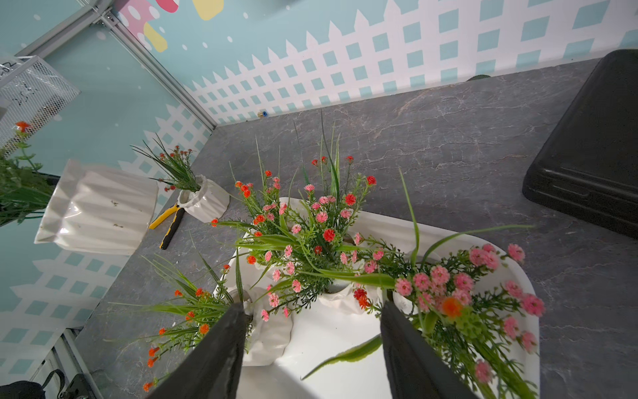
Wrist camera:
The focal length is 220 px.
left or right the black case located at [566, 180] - right
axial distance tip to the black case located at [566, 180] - 14.3 cm
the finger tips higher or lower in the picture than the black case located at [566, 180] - lower
